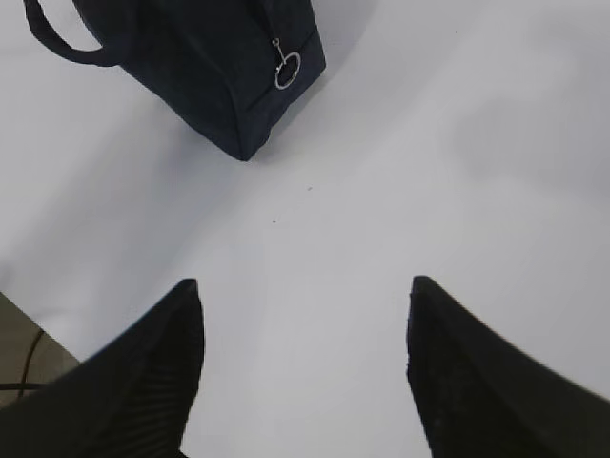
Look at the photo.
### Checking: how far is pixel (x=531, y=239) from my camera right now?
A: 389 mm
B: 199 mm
A

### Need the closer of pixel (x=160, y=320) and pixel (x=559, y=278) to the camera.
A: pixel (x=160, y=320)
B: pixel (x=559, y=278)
A

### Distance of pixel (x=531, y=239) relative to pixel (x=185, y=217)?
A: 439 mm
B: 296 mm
B

